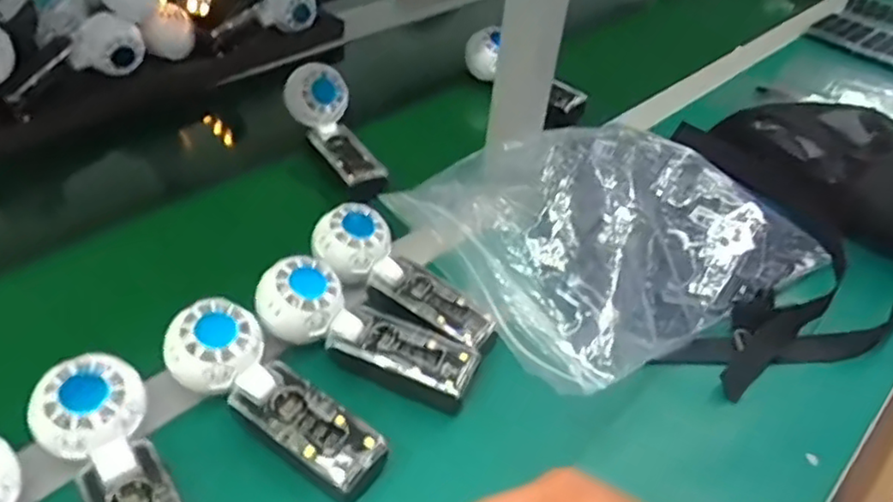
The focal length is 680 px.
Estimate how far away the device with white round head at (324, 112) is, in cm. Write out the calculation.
Edges: (301, 65), (358, 184)
True size ≈ 13.2 cm
Size in pixels = √((358 - 301)² + (184 - 65)²) = 132 px
Distance = focal length × true size / size in pixels = 680 × 13.2 / 132 = 68.0 cm
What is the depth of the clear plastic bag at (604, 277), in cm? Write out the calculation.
Edges: (380, 197), (829, 266)
True size ≈ 39.5 cm
Size in pixels = √((829 - 380)² + (266 - 197)²) = 454 px
Distance = focal length × true size / size in pixels = 680 × 39.5 / 454 = 59.2 cm
